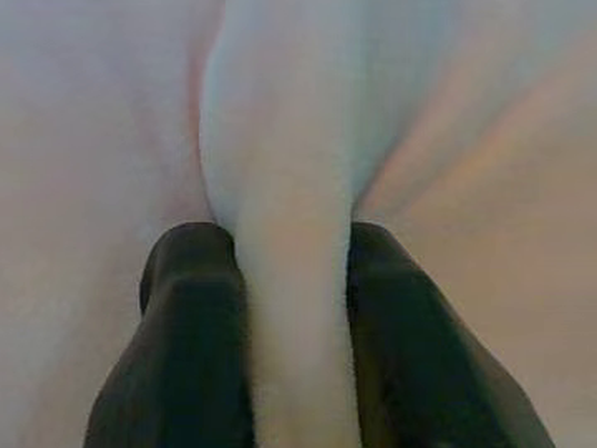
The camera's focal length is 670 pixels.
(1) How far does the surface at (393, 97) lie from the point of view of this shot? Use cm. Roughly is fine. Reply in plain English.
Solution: Along the camera's viewing axis, the surface at (393, 97) is 11 cm out.
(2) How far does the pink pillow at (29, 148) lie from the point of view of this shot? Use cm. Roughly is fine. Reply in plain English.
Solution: Along the camera's viewing axis, the pink pillow at (29, 148) is 10 cm out.
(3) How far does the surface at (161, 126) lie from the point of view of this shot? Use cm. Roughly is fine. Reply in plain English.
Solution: Along the camera's viewing axis, the surface at (161, 126) is 11 cm out.
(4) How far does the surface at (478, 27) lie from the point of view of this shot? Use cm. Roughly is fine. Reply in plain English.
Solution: Along the camera's viewing axis, the surface at (478, 27) is 12 cm out.
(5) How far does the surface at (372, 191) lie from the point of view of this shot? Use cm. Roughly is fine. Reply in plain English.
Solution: Along the camera's viewing axis, the surface at (372, 191) is 11 cm out.
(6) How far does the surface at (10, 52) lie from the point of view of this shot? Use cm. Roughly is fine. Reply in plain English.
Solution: Along the camera's viewing axis, the surface at (10, 52) is 11 cm out.
